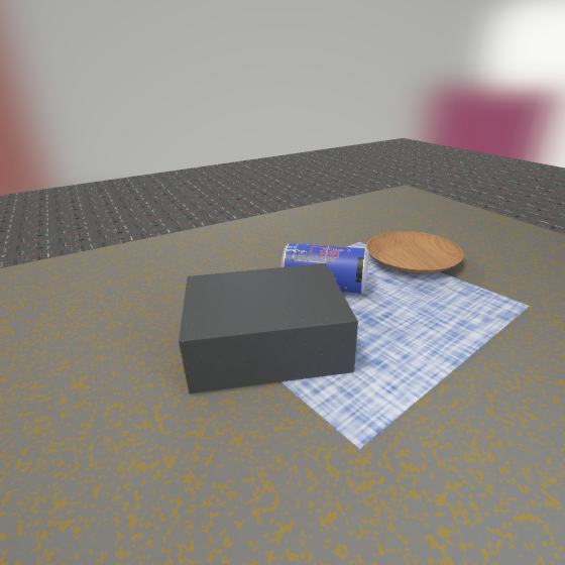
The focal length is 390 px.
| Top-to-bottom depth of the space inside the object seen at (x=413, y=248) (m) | 0.02 meters |
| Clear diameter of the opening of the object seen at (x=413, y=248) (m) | 0.15 meters |
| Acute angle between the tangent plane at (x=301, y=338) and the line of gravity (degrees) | 0 degrees |
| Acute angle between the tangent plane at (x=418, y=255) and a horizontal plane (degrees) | 0 degrees |
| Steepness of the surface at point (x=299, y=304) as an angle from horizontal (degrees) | 0 degrees |
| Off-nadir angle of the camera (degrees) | 61 degrees |
